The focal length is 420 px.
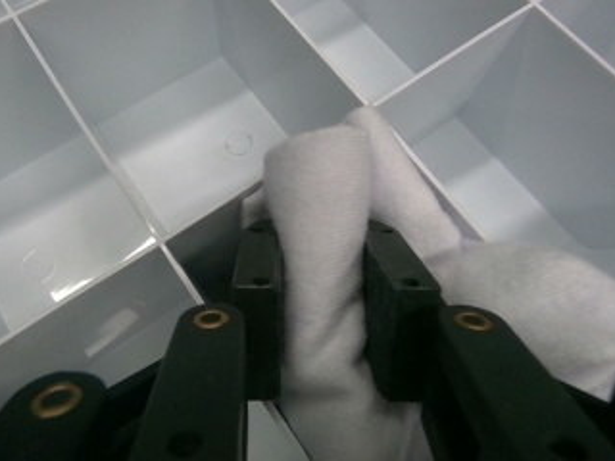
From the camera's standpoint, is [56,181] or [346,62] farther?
[346,62]

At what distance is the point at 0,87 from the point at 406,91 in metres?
0.118

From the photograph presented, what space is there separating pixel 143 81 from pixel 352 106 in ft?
0.292

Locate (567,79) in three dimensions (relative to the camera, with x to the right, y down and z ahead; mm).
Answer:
(76, -44, 126)

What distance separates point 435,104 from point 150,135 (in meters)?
0.104

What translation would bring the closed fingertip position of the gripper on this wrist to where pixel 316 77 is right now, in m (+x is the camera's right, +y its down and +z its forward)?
(0.001, -0.050, 0.007)

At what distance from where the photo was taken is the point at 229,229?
3.83 inches

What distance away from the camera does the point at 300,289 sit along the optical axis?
3.19 inches

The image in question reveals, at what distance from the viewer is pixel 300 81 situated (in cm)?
12.8

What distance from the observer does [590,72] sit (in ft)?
0.392

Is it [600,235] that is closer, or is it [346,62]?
[600,235]

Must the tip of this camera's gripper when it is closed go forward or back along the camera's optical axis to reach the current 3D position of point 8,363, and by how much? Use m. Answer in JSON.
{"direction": "back", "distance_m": 0.023}

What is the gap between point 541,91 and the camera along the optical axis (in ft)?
0.443

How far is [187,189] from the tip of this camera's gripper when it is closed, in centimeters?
6.5

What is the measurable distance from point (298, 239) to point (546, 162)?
11.1cm

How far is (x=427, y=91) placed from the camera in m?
0.123

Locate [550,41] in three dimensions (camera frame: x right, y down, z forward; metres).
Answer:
(0.069, -0.054, 0.123)

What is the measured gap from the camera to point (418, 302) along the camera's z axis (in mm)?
69

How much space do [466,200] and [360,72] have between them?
69mm

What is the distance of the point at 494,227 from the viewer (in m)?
0.159

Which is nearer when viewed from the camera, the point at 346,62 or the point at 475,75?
the point at 475,75

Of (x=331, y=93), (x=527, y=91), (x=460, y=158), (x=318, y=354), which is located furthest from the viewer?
(x=460, y=158)

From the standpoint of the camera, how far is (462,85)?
0.459 ft

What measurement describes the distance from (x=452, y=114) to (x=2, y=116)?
159mm

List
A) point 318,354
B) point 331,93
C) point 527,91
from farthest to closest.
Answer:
point 527,91 > point 331,93 > point 318,354

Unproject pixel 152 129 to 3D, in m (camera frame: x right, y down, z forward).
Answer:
(-0.061, -0.040, 0.159)

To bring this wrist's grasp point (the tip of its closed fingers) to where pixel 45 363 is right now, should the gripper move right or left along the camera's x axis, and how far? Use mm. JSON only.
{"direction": "left", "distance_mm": 63}
